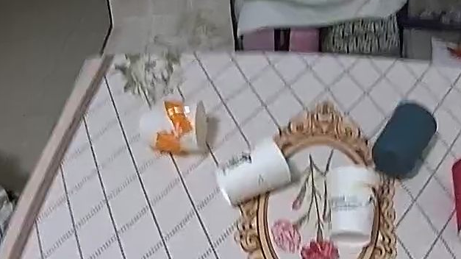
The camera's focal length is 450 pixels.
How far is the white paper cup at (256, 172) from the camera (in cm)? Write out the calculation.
Actual size: about 9.4 cm
Edges: (221, 190), (285, 158)
Size in pixels = sqrt((285 - 221)^2 + (190 - 158)^2) = 72 px
Distance from the camera = focal length * actual size / size in pixels = 450 * 9.4 / 72 = 58.8 cm
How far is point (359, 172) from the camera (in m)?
0.563
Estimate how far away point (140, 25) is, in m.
1.380
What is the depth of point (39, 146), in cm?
172.0
